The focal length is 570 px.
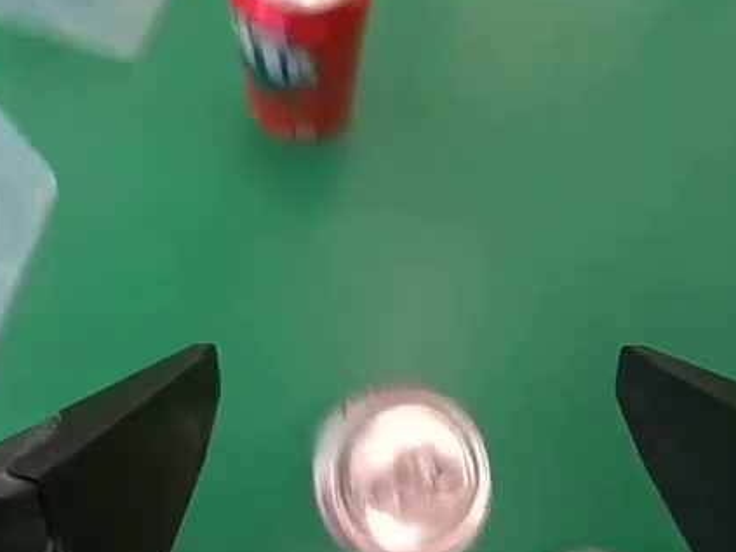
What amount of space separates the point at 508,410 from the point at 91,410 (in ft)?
0.910

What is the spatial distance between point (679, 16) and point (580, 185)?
166mm

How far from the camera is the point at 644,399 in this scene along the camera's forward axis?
98 millimetres

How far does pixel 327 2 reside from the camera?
0.751 feet

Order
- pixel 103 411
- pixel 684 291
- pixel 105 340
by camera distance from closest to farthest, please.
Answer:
pixel 103 411
pixel 105 340
pixel 684 291

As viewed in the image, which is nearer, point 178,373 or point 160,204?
point 178,373

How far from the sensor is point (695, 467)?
0.279ft

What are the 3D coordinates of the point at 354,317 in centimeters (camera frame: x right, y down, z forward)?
(-0.8, 2.4, 32.2)

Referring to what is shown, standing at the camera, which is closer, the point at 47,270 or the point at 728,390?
the point at 728,390

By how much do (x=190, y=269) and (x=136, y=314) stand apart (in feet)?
0.123

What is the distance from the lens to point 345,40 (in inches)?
9.79

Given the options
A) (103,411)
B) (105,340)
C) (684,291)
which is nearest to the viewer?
(103,411)

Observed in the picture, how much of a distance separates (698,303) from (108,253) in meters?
0.354

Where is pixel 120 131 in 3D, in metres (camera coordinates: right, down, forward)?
(-0.146, -0.085, 0.331)

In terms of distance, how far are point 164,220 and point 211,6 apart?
0.147 meters

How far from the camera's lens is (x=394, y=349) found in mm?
321

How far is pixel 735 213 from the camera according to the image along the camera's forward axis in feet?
1.208

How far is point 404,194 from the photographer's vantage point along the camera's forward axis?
0.343 metres

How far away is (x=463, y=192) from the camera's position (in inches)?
13.73

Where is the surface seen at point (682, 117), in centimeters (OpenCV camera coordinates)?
(21.6, -10.9, 38.3)

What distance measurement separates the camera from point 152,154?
0.330 metres

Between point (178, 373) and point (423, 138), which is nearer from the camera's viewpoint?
point (178, 373)

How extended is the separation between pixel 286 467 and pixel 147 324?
0.353ft
